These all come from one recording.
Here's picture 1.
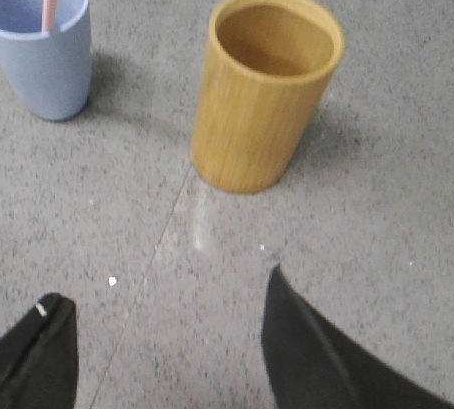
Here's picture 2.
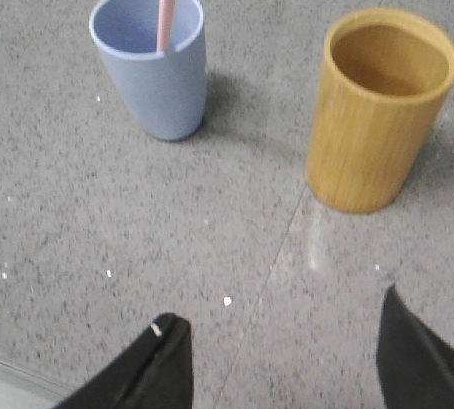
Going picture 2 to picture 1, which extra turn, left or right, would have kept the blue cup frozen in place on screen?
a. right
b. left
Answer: b.
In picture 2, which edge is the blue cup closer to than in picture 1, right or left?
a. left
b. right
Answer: b.
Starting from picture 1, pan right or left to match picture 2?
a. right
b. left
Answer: b.
